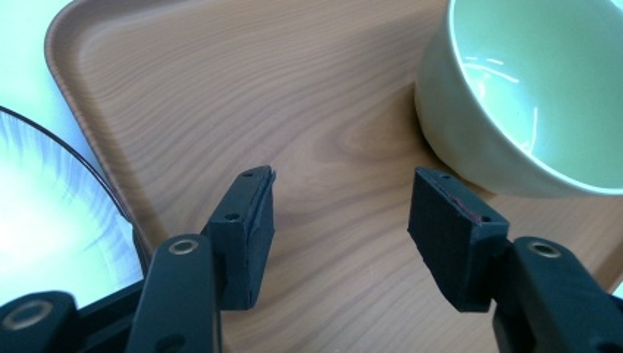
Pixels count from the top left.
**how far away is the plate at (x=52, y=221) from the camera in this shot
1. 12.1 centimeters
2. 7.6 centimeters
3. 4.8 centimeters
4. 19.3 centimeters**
1

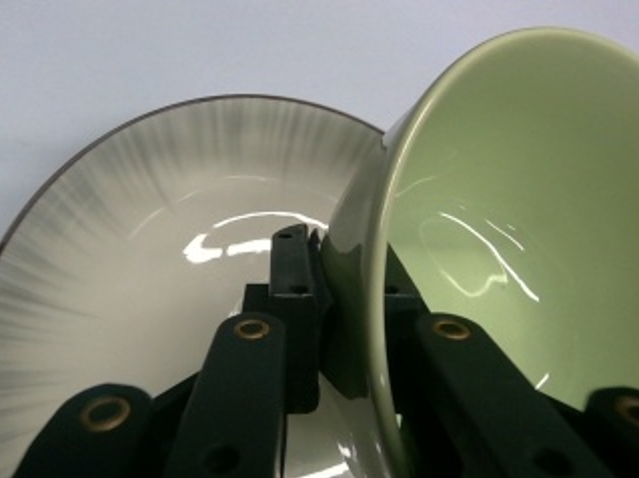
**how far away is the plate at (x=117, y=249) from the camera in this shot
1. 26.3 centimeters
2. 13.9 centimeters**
2

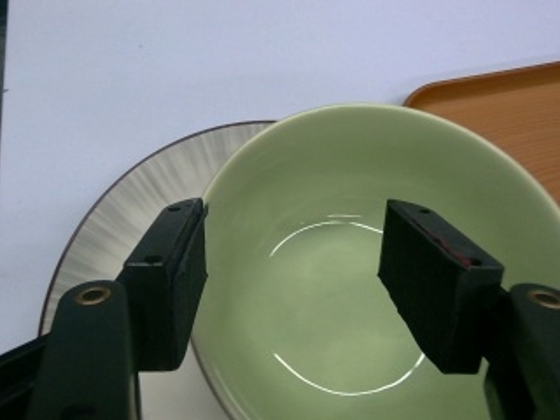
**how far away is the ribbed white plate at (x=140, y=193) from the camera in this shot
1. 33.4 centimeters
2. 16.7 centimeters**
2

